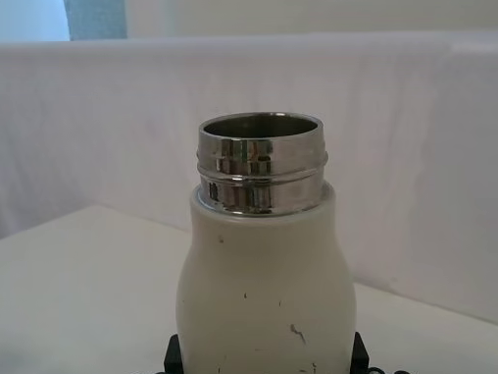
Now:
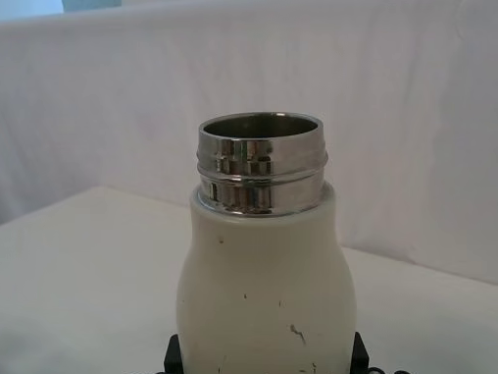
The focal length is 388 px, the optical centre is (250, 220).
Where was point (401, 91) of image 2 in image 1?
[383, 132]
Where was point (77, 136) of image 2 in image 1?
[77, 156]
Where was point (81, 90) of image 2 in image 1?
[84, 113]
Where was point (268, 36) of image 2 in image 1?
[262, 75]
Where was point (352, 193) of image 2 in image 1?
[338, 223]
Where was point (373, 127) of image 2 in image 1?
[358, 163]
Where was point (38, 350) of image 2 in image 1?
[35, 366]
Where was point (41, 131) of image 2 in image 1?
[42, 149]
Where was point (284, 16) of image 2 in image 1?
[278, 58]
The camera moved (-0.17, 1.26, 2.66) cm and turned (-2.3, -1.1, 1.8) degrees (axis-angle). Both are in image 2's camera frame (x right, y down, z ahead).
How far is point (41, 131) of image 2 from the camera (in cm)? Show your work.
In image 1: (42, 149)
Lens distortion: small
Without the rotation = (42, 149) rotated by (2.3, 1.1, -1.8) degrees = (48, 140)
Shift in y = 140 − 131 = 9 px, too small to triangulate
Estimated depth ≈ 76.5 cm
